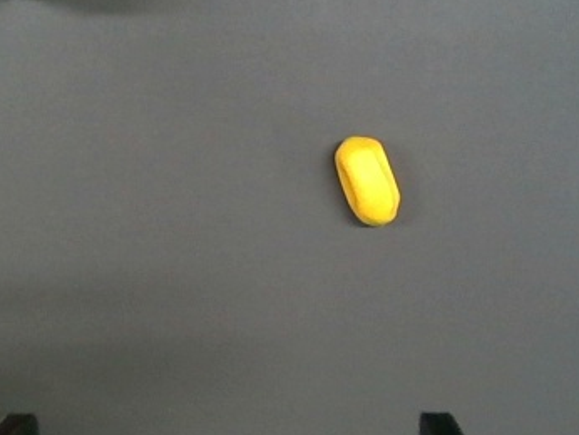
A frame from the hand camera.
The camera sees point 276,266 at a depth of six hundred ten millimetres.
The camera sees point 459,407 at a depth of six hundred fifty millimetres.
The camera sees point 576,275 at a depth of six hundred twenty-eight millimetres.
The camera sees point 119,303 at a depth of six hundred nine millimetres.
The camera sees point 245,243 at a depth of six hundred four millimetres.
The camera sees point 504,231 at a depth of six hundred fifteen millimetres.
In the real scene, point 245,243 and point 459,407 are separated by two hundred seventy-one millimetres, point to point.
